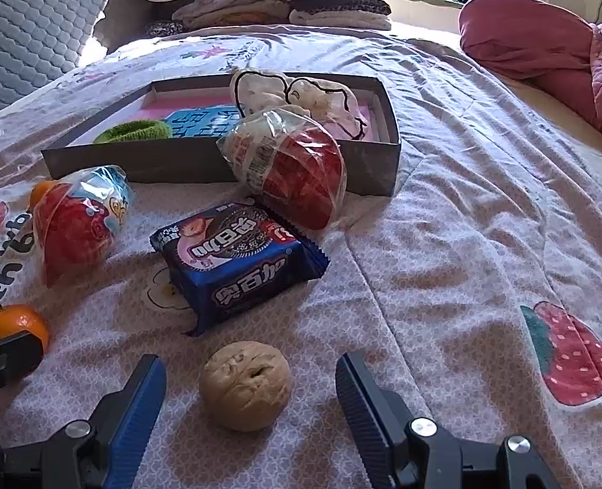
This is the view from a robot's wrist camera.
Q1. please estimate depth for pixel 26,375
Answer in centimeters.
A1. 11.3

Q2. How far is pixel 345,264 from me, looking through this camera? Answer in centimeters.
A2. 17.5

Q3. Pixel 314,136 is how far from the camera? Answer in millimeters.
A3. 177

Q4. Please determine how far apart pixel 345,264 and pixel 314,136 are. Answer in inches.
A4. 2.7

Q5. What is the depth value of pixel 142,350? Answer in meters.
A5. 0.134

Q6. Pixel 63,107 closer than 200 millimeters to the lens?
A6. no

